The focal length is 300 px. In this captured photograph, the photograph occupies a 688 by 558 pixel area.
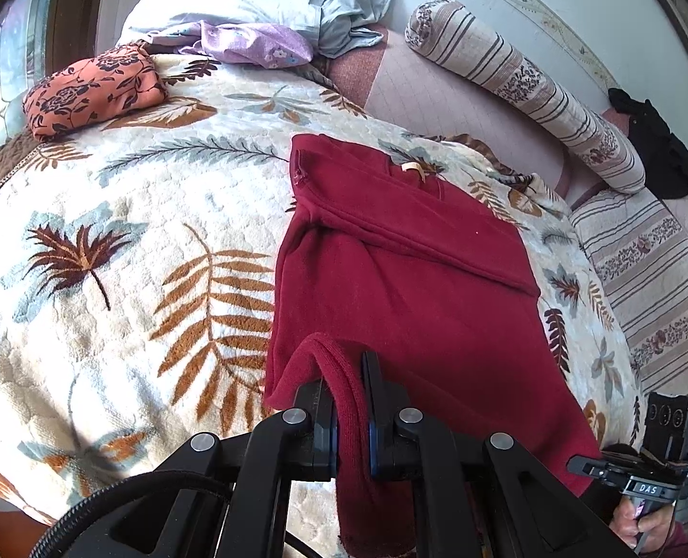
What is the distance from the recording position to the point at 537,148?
0.636 metres

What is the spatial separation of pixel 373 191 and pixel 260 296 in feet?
0.602

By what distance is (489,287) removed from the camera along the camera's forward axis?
1.105ft

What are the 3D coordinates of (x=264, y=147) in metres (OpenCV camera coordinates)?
(-0.103, -0.171, 0.347)

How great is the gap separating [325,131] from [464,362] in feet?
1.284

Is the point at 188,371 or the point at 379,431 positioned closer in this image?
the point at 379,431

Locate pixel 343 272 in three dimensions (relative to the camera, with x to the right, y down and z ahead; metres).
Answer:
(0.000, -0.006, 0.262)

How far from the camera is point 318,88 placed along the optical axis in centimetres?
50.2

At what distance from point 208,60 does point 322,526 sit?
696 millimetres

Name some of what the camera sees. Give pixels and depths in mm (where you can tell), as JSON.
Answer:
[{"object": "dark red garment", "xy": [401, 273], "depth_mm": 294}, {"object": "purple cloth", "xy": [257, 43], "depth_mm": 392}, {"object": "leaf-patterned blanket", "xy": [113, 263], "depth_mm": 182}, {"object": "black cloth", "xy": [660, 144]}, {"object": "striped bolster", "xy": [521, 86], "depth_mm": 450}]

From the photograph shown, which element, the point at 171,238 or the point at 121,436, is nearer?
the point at 121,436

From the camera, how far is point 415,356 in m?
0.234

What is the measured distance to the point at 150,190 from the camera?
0.240m

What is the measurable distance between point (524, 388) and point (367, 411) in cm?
26.2

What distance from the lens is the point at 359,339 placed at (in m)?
0.226

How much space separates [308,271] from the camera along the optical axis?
246 mm

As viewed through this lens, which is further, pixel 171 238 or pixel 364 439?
pixel 171 238

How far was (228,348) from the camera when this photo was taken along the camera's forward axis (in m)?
0.184
